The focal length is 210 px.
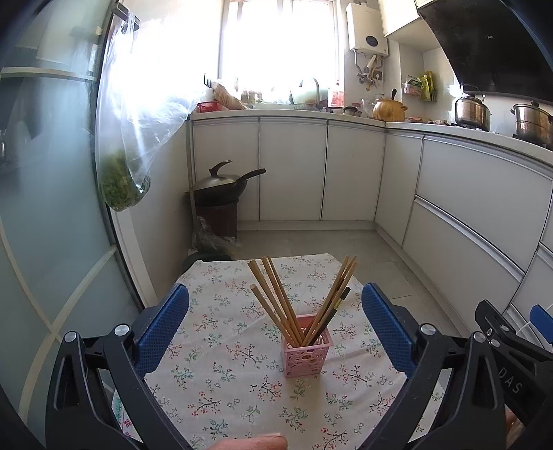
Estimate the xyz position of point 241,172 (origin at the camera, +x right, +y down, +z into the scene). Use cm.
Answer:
(-20.6, -31.8, 122.6)

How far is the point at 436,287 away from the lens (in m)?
0.748

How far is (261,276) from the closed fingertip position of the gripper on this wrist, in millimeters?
205

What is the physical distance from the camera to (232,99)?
1059 millimetres

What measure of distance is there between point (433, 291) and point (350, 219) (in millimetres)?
754

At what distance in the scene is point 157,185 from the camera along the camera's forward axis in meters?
0.752

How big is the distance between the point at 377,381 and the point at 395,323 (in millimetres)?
354

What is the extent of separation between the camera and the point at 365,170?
1.247 meters

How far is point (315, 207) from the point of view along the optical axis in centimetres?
135.2

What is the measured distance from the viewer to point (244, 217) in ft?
4.467

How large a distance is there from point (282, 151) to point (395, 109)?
0.768 meters

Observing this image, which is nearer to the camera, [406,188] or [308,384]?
[308,384]

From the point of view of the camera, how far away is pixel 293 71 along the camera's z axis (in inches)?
56.90

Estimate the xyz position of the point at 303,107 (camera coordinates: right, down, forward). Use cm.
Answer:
(20.8, -89.2, 141.8)

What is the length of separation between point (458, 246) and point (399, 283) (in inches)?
15.08

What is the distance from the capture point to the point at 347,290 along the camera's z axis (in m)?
0.312

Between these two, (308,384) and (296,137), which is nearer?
(308,384)

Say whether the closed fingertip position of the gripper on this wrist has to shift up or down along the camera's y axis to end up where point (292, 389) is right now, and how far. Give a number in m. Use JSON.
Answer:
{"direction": "down", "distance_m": 0.251}

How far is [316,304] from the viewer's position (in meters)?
0.481

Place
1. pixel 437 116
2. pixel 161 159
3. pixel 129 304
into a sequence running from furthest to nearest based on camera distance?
pixel 437 116 → pixel 161 159 → pixel 129 304

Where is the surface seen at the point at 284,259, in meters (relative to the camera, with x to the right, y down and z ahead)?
(0.026, 0.102, 0.653)

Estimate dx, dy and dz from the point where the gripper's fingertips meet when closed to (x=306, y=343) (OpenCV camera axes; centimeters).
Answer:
(5.0, 16.2, 18.8)

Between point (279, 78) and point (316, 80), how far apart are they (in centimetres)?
35.2

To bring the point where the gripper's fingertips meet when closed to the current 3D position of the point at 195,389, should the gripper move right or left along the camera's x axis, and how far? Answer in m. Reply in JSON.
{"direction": "left", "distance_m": 0.144}

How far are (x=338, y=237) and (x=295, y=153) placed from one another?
60.1 cm

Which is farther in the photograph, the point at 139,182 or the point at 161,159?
the point at 161,159

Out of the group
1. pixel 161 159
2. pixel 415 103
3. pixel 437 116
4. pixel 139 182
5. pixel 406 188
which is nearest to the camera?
pixel 139 182
